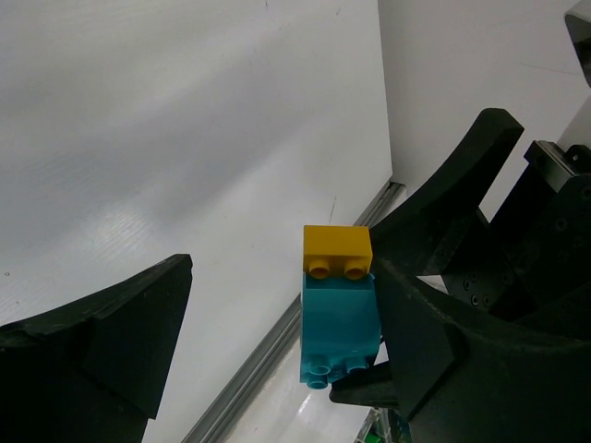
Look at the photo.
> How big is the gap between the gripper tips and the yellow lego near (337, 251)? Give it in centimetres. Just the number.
3.0
